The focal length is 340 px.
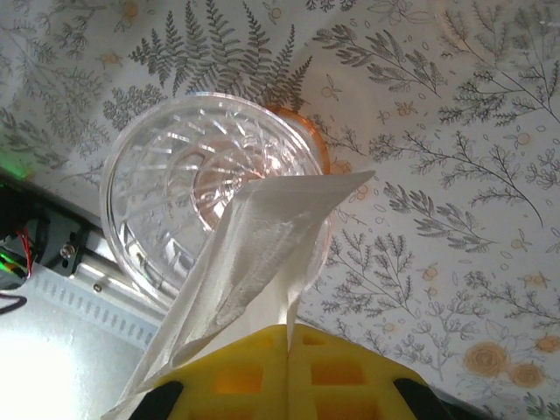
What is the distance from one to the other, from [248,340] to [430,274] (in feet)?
0.90

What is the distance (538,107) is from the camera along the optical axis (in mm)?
261

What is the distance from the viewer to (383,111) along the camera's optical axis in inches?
10.98

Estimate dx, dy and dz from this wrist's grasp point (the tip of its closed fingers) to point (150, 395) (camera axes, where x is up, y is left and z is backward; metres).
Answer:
(0.003, 0.024, 0.035)

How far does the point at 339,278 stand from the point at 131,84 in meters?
0.26

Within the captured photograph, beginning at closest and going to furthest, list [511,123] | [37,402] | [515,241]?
[511,123]
[515,241]
[37,402]

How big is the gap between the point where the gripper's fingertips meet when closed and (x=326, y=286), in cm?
24.4

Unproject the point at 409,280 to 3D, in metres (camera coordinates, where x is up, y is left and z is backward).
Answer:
(-0.066, -0.117, -0.316)

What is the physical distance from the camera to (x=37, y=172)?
344mm

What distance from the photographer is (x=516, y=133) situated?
26.8 cm

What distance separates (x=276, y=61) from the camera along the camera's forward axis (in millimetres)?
281

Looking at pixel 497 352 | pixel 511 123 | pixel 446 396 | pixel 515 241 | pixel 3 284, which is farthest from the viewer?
pixel 3 284

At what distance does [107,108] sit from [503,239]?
0.37m

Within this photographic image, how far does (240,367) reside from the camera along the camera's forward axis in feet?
0.23

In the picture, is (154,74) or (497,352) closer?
(154,74)

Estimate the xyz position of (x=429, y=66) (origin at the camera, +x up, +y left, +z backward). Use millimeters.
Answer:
(112, -114, -265)

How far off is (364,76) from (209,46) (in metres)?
0.13

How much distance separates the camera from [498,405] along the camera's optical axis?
13.32 inches

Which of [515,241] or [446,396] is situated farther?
[446,396]

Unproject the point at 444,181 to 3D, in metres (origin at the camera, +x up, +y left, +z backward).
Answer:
(0.024, -0.137, -0.287)

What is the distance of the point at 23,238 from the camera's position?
1.155ft

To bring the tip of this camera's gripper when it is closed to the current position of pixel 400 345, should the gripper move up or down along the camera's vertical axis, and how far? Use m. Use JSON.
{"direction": "down", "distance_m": 0.098}

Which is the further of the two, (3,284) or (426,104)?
(3,284)

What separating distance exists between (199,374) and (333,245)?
0.26 metres

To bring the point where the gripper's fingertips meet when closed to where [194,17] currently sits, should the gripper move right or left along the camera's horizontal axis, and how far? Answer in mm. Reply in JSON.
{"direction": "left", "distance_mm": 74}

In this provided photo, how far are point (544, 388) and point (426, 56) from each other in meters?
0.33

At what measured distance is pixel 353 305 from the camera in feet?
1.09
